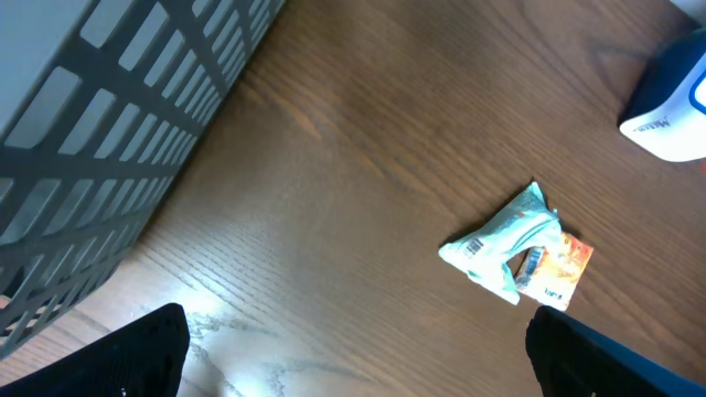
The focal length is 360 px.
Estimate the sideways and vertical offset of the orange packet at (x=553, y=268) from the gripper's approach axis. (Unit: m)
Go 0.198 m right and 0.147 m down.
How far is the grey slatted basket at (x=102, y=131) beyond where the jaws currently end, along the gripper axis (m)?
Looks like 0.069 m.
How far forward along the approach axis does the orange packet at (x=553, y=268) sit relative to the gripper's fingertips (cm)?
22.0 cm along the approach axis.
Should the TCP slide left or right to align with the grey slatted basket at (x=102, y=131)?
The answer is left.
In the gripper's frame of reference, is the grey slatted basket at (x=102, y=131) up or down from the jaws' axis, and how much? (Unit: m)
It's 0.034 m up in the gripper's frame.
